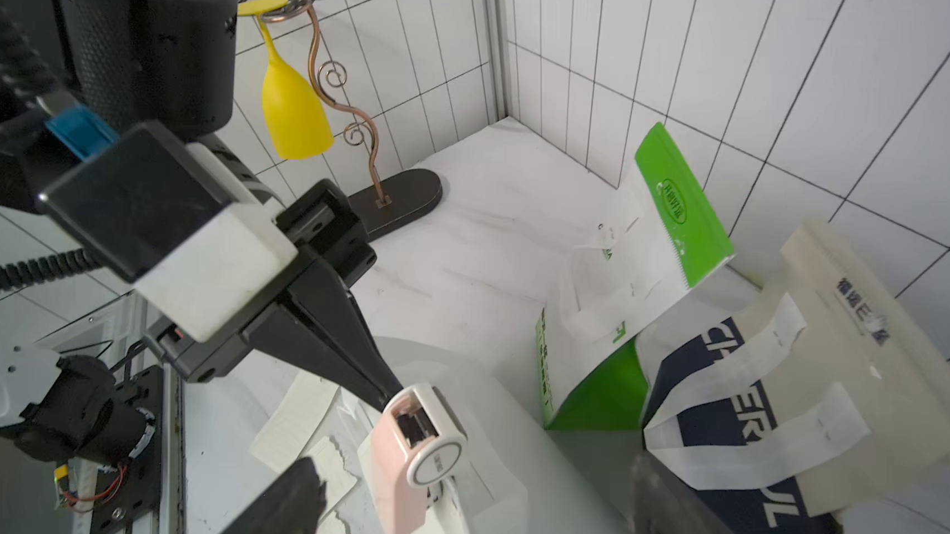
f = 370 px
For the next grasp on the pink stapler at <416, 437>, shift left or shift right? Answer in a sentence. To line up with the pink stapler at <416, 437>, the gripper must shift left.
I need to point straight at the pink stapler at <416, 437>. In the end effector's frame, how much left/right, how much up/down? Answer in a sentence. The in-plane displacement from the gripper axis to the pink stapler at <416, 437> amounts to 22 millimeters to the left and 31 millimeters down.
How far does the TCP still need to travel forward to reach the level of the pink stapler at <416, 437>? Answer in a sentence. The approach-axis offset between the TCP and the pink stapler at <416, 437> is 37 millimeters.
